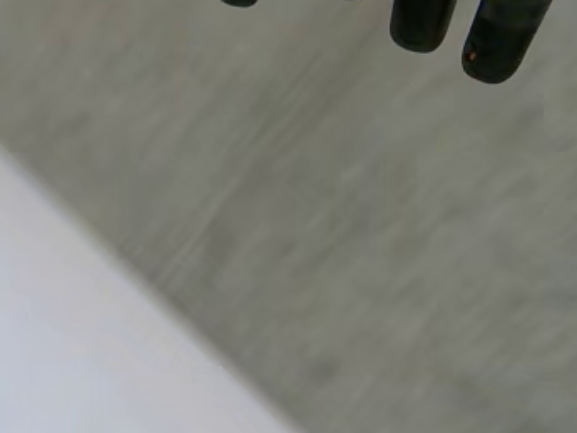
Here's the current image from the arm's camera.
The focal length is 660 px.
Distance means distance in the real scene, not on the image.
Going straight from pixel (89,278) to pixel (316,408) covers 28.2 cm.
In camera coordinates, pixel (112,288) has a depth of 71.2 cm.
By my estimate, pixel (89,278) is 69.5 cm from the camera.
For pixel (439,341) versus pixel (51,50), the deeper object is pixel (51,50).
